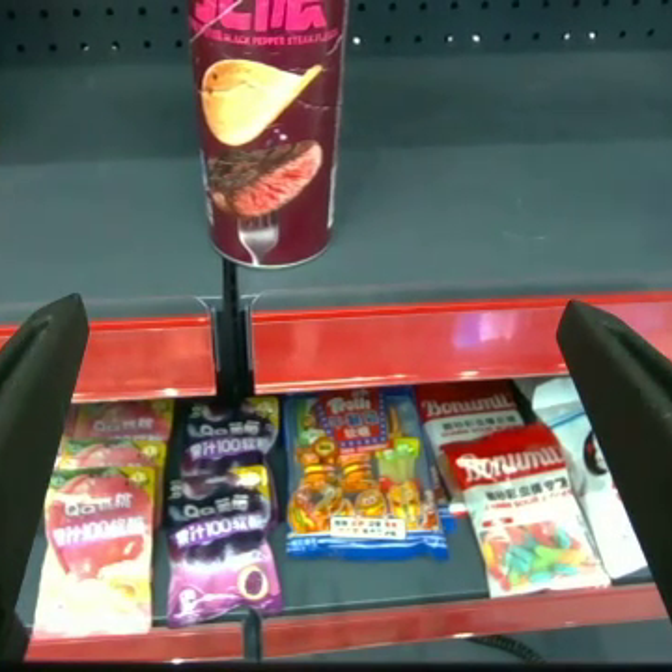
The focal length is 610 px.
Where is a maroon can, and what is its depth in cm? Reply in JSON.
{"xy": [267, 43], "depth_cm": 22.0}
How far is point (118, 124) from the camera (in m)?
0.398
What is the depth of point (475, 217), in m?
0.338
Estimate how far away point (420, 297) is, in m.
0.294
